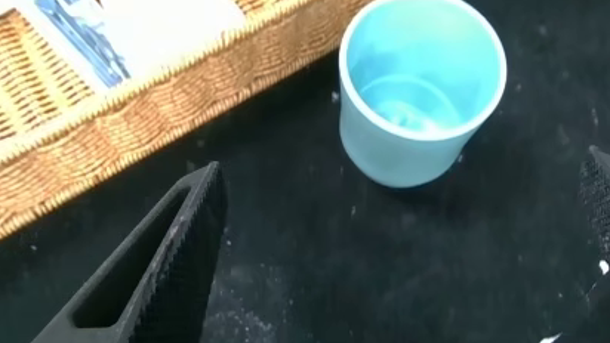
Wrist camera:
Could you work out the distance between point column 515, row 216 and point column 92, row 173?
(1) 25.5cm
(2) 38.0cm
(1) 25.5cm
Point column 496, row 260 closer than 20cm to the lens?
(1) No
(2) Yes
(1) No
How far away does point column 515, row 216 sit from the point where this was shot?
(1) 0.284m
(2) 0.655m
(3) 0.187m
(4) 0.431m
(1) 0.284m
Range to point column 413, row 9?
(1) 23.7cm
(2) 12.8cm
(1) 23.7cm
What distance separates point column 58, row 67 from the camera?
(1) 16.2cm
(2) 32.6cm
(2) 32.6cm
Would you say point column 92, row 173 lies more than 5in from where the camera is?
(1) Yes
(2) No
(1) Yes
